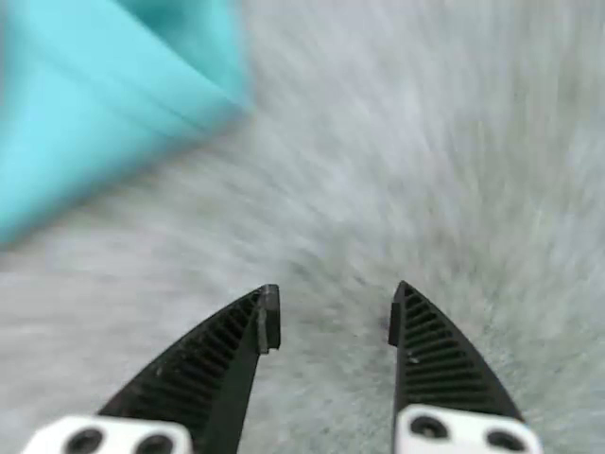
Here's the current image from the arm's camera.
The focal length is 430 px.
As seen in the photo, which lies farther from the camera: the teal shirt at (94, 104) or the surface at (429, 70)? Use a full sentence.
Of the pair the teal shirt at (94, 104) and the surface at (429, 70), the one farther out is the surface at (429, 70).
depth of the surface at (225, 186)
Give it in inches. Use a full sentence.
Relative to the camera, the surface at (225, 186) sits at a depth of 5.2 inches.
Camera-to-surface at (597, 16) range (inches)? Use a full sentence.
From the lens, the surface at (597, 16) is about 5.2 inches away.
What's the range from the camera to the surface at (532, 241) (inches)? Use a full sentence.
Seen from the camera, the surface at (532, 241) lies at a depth of 5.8 inches.
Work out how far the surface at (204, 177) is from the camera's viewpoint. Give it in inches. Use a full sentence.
The camera sees the surface at (204, 177) at a depth of 5.1 inches.
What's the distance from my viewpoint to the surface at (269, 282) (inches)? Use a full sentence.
From the viewpoint of this photo, the surface at (269, 282) is 5.5 inches away.
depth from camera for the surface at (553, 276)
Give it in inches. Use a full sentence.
Seen from the camera, the surface at (553, 276) lies at a depth of 6.0 inches.
